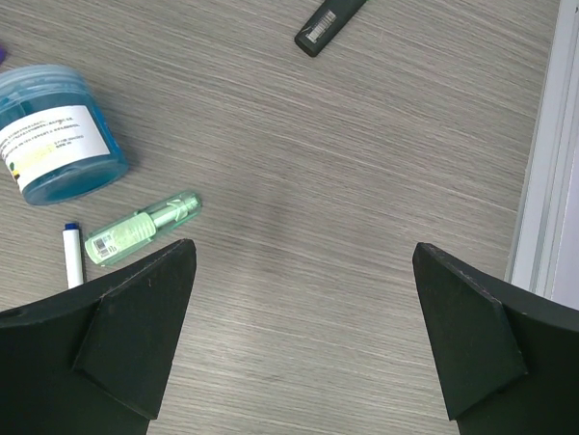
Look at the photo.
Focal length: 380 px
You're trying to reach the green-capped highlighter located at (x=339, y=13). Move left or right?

Right.

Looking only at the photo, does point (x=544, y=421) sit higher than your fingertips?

No.

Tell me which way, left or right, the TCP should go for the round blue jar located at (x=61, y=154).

Left.

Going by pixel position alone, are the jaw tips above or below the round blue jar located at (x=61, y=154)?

Below.

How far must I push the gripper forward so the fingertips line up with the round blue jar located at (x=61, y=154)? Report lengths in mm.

85 millimeters.

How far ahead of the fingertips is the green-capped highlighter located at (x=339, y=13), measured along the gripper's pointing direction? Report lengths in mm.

252 millimeters.

